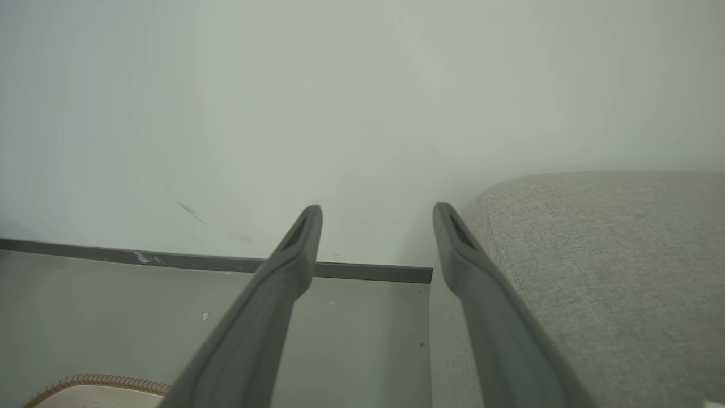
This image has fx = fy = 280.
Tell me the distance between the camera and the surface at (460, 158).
382 mm
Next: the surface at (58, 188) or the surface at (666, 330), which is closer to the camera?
the surface at (666, 330)
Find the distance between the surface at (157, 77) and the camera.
372 mm
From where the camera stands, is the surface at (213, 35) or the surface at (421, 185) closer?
the surface at (213, 35)
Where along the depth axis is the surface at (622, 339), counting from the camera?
132 mm
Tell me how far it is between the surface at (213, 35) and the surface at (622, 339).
451 mm
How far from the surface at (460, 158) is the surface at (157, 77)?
427 mm
